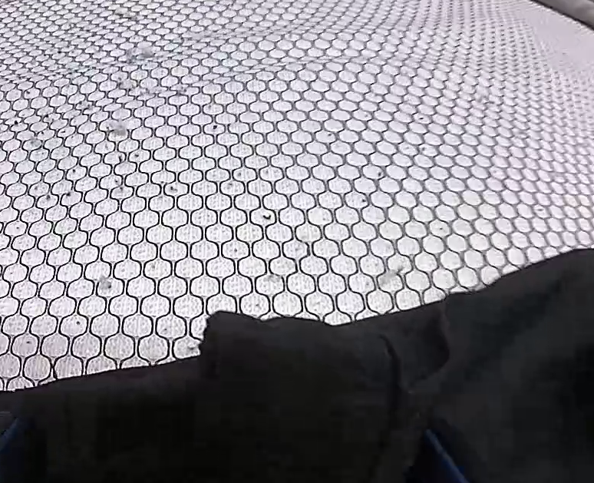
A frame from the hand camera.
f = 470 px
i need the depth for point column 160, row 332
14.4 centimetres
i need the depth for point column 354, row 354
14.6 centimetres
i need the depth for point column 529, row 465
12.7 centimetres
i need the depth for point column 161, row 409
12.6 centimetres
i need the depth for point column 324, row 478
11.7 centimetres
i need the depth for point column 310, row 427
12.7 centimetres
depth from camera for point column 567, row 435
13.5 centimetres
